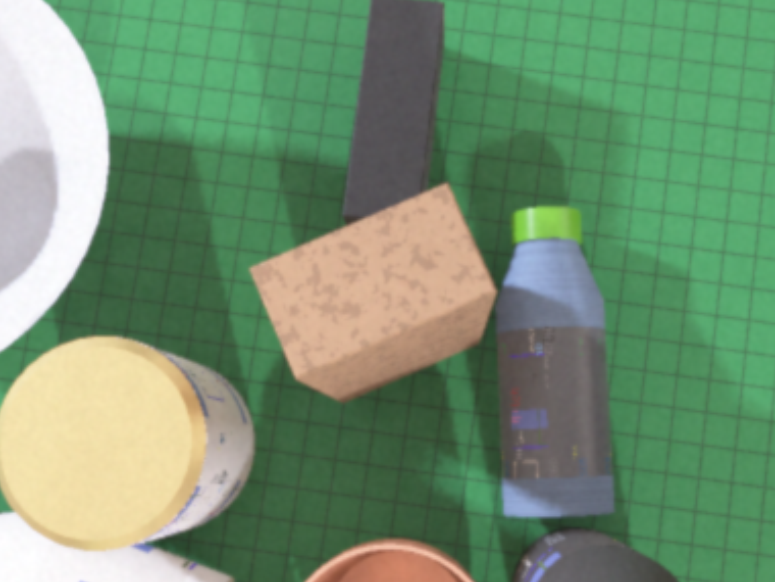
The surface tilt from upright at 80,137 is 30 deg.
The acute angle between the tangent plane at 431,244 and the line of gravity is 90 deg.
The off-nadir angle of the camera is 9 deg.
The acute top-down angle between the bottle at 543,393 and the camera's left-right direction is 89 deg.
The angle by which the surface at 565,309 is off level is 11 deg.
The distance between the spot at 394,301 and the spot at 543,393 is 5.2 inches.
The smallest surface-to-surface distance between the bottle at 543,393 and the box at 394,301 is 0.3 inches.
